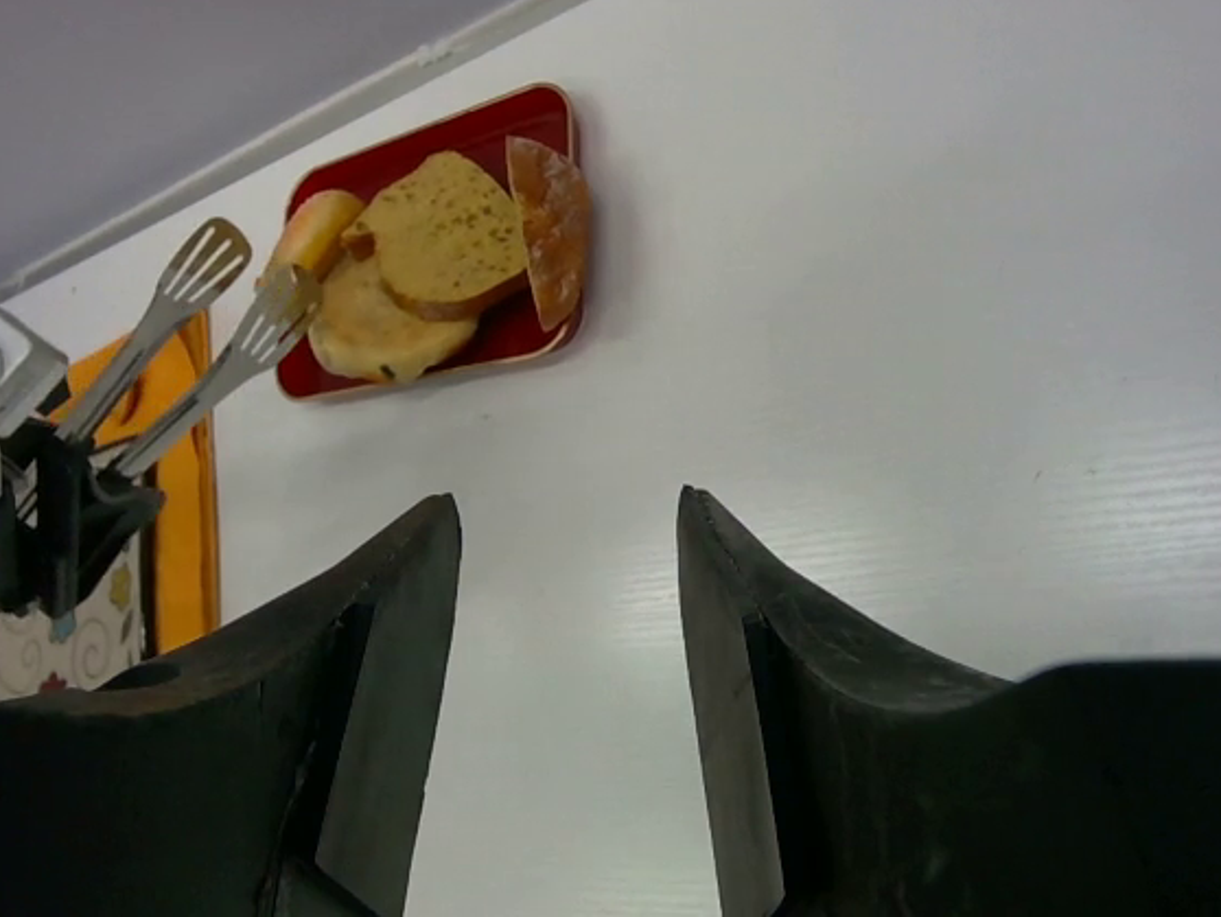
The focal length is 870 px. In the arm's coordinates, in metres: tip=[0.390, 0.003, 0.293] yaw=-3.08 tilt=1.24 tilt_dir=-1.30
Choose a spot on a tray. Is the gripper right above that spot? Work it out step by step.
Tray: pixel (537, 112)
Spot straight below the gripper: (912, 599)
Error right in the picture: about -0.173 m
Error up in the picture: about 0.286 m
Picture right, in the arm's axes = (cos(yaw), sin(yaw)) = (cos(-3.08), sin(-3.08)) = (-0.998, -0.062)
Picture up, in the arm's axes = (-sin(yaw), cos(yaw)) = (0.062, -0.998)
Move = error right * picture right + error up * picture up = -0.173 * (-0.998, -0.062) + 0.286 * (0.062, -0.998) = (0.190, -0.275) m
Target = tip + move = (0.390, 0.003) + (0.190, -0.275) = (0.580, -0.272) m
Distance to move = sqrt(0.190^2 + (-0.275)^2) = 0.334 m
Lined up (within 0.02 m)? 0.334 >= 0.02, so no
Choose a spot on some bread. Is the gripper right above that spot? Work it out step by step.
Bread: pixel (545, 182)
Spot straight below the gripper: (912, 599)
Error right in the picture: about -0.139 m
Error up in the picture: about 0.207 m
Picture right, in the arm's axes = (cos(yaw), sin(yaw)) = (cos(-3.08), sin(-3.08)) = (-0.998, -0.062)
Picture up, in the arm's axes = (-sin(yaw), cos(yaw)) = (0.062, -0.998)
Move = error right * picture right + error up * picture up = -0.139 * (-0.998, -0.062) + 0.207 * (0.062, -0.998) = (0.152, -0.198) m
Target = tip + move = (0.390, 0.003) + (0.152, -0.198) = (0.542, -0.195) m
Distance to move = sqrt(0.152^2 + (-0.198)^2) = 0.250 m
Lined up (within 0.02 m)? 0.250 >= 0.02, so no
